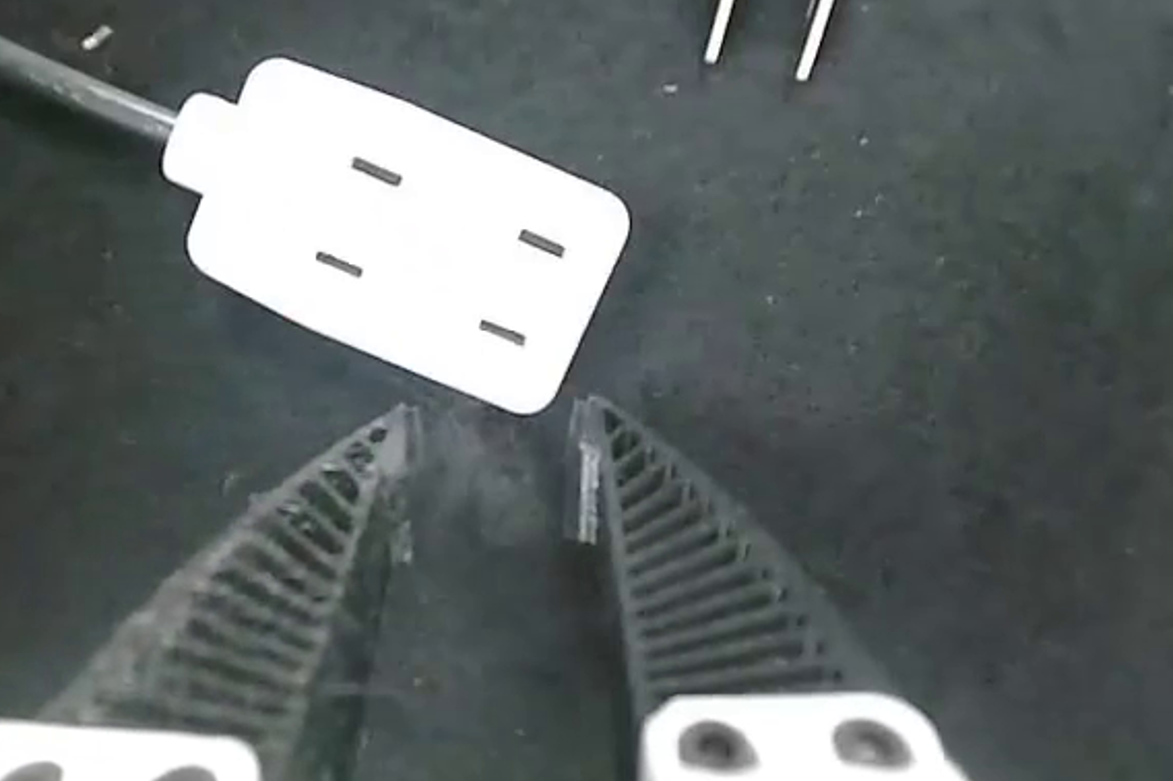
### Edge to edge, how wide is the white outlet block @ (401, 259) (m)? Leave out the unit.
0.032

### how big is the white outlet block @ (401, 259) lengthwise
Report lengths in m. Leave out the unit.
0.059

